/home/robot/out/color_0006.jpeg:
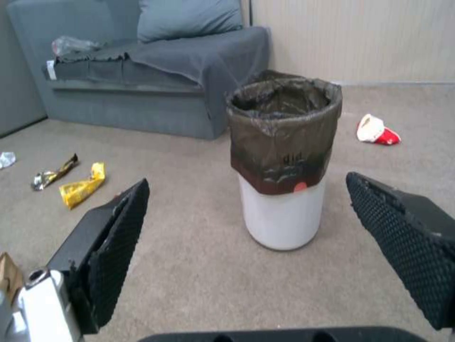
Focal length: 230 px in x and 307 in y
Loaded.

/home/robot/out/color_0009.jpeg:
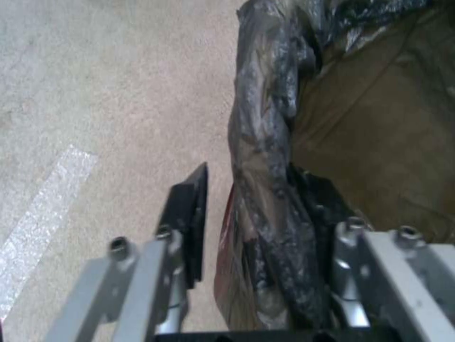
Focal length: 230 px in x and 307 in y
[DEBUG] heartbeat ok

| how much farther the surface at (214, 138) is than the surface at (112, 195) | 0.046 m |
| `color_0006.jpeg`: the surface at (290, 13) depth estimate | 1.478 m |
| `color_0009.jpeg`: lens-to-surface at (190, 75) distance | 0.344 m |
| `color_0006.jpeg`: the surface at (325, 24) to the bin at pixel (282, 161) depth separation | 0.963 m |
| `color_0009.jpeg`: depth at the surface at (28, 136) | 0.278 m |
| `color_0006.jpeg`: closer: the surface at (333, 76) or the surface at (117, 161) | the surface at (117, 161) |
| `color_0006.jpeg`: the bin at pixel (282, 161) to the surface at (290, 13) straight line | 1.301 m |
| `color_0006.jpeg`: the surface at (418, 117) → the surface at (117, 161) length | 1.340 m |
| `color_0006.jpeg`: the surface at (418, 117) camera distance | 1.015 m |
